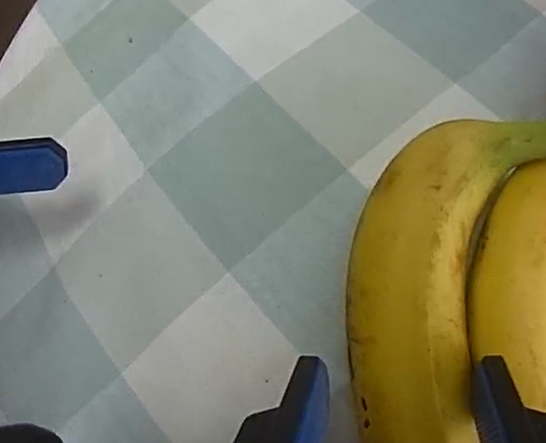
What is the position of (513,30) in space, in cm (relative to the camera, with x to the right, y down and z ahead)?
(9.5, -8.0, 18.0)

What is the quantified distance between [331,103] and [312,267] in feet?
0.208

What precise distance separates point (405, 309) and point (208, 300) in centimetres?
7.4

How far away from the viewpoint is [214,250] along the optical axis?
17.7 cm

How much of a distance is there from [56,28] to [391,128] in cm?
19.3

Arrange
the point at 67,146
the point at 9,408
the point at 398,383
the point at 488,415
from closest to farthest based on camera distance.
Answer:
the point at 488,415, the point at 398,383, the point at 9,408, the point at 67,146

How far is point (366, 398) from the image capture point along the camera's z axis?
0.405ft

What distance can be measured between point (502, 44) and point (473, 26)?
0.014m

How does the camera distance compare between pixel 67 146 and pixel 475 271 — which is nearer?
pixel 475 271

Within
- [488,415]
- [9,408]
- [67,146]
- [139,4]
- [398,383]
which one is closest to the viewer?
[488,415]

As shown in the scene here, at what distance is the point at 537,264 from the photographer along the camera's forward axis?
0.122 meters

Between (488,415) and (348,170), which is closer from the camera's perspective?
(488,415)

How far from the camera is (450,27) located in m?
0.187

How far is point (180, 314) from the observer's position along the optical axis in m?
0.172

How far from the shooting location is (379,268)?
0.129 m

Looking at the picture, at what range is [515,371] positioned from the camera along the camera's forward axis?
0.114 metres

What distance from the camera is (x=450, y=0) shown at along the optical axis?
19.2cm

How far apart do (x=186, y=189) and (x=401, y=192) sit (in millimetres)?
87

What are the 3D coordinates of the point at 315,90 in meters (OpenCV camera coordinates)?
(0.015, -0.050, 0.189)

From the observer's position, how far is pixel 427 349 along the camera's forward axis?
11.6 cm

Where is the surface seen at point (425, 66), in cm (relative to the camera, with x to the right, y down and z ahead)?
(5.7, -6.1, 18.3)

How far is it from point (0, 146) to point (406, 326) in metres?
0.145
